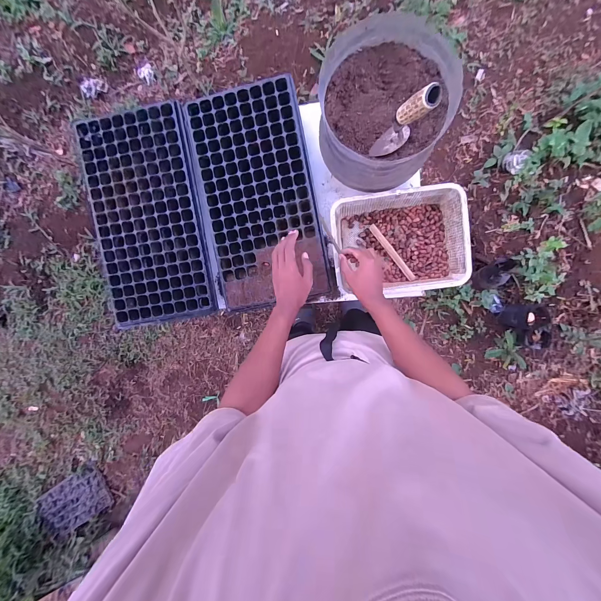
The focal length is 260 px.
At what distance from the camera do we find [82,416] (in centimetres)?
170.1

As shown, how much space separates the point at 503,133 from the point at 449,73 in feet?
3.63

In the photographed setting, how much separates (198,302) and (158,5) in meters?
1.76

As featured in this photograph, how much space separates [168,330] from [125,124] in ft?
3.72

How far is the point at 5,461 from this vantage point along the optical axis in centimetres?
181.3

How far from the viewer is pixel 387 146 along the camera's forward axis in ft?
1.64

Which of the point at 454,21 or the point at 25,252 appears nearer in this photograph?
the point at 454,21

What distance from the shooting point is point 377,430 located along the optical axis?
244 mm

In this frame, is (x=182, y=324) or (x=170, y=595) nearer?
(x=170, y=595)

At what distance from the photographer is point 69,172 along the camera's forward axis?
4.738ft

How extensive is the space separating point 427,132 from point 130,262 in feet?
2.41

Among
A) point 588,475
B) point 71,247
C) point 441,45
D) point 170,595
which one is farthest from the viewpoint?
point 71,247

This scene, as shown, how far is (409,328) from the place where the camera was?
1.438 feet

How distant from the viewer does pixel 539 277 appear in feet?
3.72

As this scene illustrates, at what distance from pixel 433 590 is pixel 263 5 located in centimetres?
204.5

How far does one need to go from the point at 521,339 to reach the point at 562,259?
41.1 centimetres

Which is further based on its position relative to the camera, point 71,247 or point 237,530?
point 71,247

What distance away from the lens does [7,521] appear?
5.725 feet

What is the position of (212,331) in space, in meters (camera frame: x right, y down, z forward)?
(-0.511, 0.178, 1.528)

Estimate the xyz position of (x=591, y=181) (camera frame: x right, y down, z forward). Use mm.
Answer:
(1262, -514, 1145)

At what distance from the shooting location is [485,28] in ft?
4.06

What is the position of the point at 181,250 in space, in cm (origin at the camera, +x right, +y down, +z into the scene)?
(-30.3, -12.7, 67.1)

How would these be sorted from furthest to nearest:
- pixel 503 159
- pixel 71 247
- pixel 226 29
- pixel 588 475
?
pixel 71 247 → pixel 226 29 → pixel 503 159 → pixel 588 475
